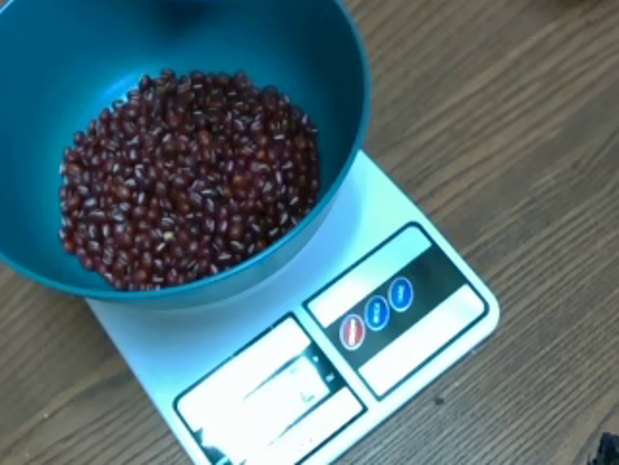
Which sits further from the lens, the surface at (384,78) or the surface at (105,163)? the surface at (384,78)
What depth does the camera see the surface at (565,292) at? 30.5 cm
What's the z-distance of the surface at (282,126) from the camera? 28.8 cm
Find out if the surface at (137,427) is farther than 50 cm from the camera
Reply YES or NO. NO
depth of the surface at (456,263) 29.5 cm
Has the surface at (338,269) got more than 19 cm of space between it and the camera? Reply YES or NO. YES
